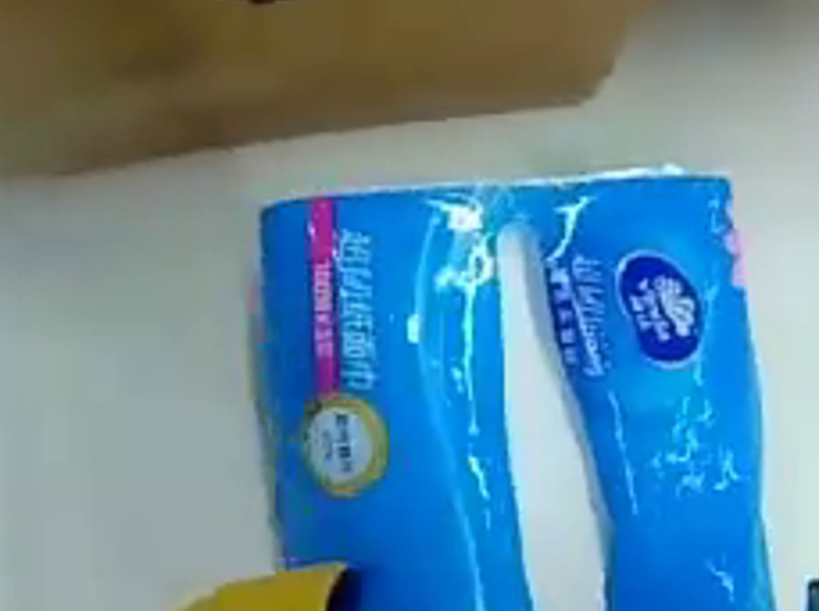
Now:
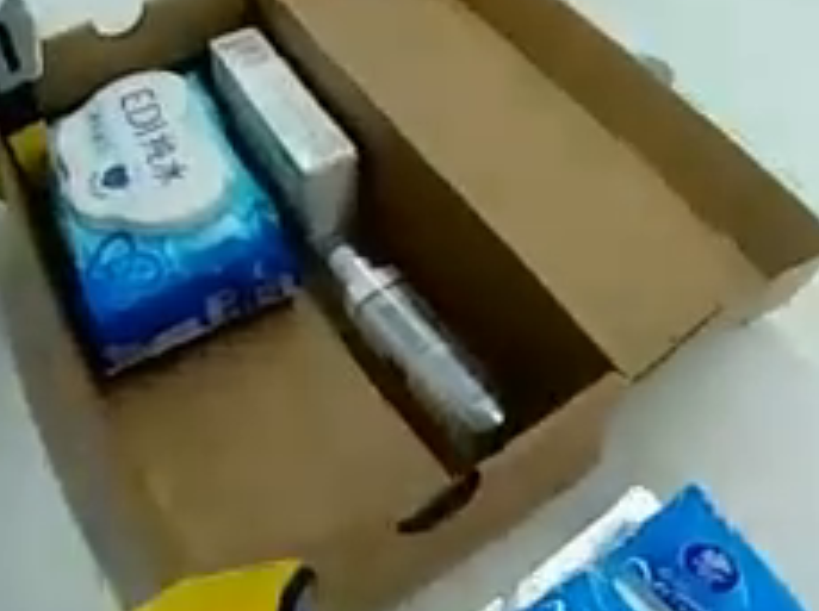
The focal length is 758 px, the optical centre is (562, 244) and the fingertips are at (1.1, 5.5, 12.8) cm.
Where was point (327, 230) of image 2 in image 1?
out of view
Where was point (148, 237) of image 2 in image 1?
out of view
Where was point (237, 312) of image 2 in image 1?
out of view
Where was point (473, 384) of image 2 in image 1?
out of view
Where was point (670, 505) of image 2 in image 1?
[663, 184]
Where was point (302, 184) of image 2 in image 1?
out of view
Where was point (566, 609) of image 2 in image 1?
[390, 223]
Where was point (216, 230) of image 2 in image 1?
out of view
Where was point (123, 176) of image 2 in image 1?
out of view
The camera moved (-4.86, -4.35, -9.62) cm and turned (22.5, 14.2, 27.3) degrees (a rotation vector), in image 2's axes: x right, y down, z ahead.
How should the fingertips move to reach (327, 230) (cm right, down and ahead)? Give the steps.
Same point in image 1: out of view, so can't triangulate
Depth by eye ~ 32.7 cm
Right of the camera ~ -10.5 cm
Down from the camera ~ -0.7 cm
Offset = (right, down, depth) - fingertips = (-10.5, -0.7, 32.7) - (1.1, 5.5, 12.8) = (-11.6, -6.2, 19.9) cm
Between the fingers? no
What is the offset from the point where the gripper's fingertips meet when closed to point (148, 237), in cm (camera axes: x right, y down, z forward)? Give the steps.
Same point in image 1: out of view, so can't triangulate
Depth by eye ~ 27.1 cm
Right of the camera ~ -16.6 cm
Down from the camera ~ -0.3 cm
Offset = (right, down, depth) - fingertips = (-16.6, -0.3, 27.1) - (1.1, 5.5, 12.8) = (-17.7, -5.8, 14.3) cm
Between the fingers? no
